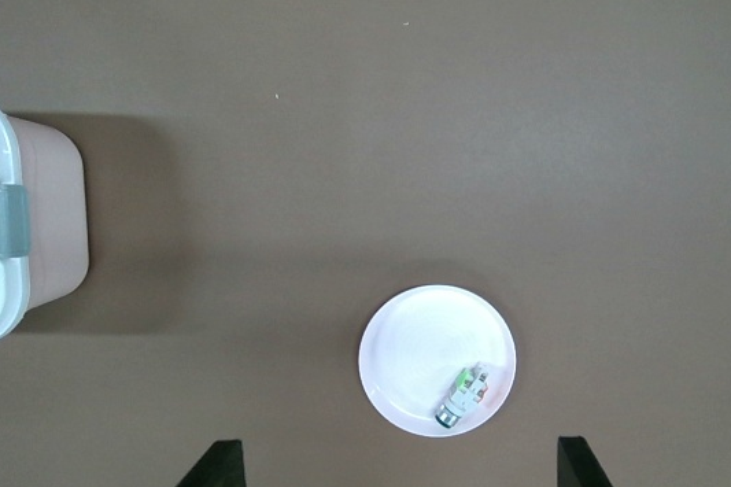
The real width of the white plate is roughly 0.18 m.
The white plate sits 0.63 m from the camera.
